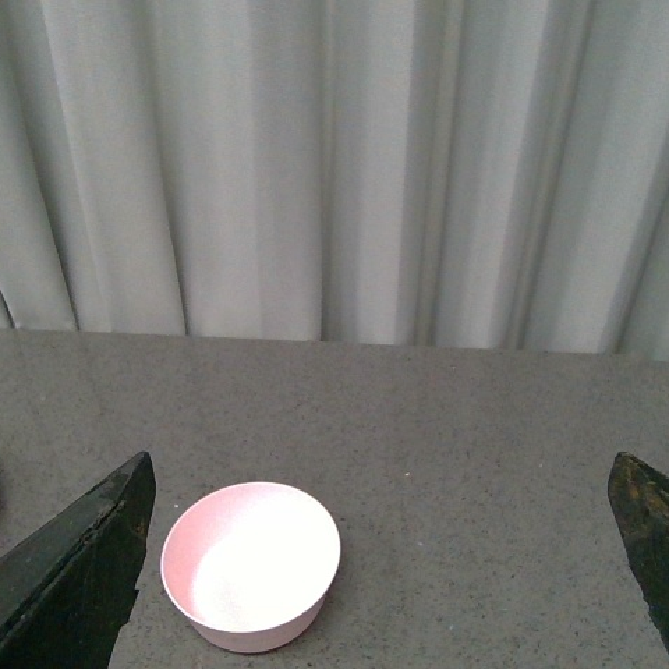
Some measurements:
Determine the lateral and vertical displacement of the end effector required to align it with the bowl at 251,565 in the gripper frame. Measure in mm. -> Left by 66 mm; down by 292 mm.
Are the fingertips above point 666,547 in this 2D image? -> Yes.
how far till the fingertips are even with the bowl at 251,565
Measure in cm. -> 20.6 cm.
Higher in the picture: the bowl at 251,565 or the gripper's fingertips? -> The gripper's fingertips.
